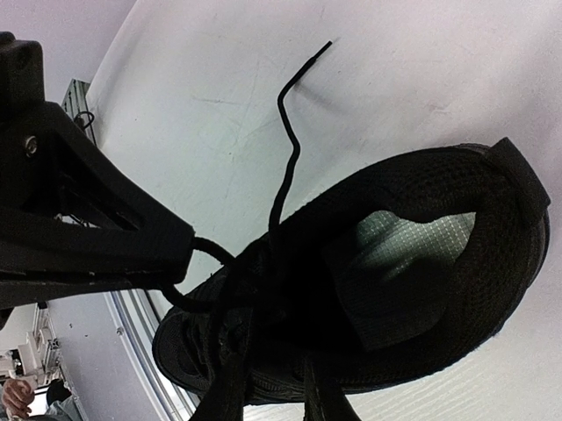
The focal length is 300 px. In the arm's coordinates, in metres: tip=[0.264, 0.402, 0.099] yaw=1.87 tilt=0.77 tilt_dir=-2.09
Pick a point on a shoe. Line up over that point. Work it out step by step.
Shoe: pixel (363, 294)
Spot straight below the gripper: (336, 325)
Gap right in the image ~ 0.012 m
Gap up in the image ~ 0.016 m
Image right, in the arm's axes = (cos(yaw), sin(yaw)) = (cos(1.87), sin(1.87)) = (-0.295, 0.956)
Image up, in the arm's axes = (-sin(yaw), cos(yaw)) = (-0.956, -0.295)
Move = gap right * image right + gap up * image up = 0.012 * (-0.295, 0.956) + 0.016 * (-0.956, -0.295) = (-0.019, 0.007) m
Target = tip + move = (0.264, 0.402) + (-0.019, 0.007) = (0.245, 0.409) m
Length of the move = sqrt((-0.019)**2 + 0.007**2) = 0.02025 m
Lined up already (within 0.02 m)? 0.02025 >= 0.02, so no
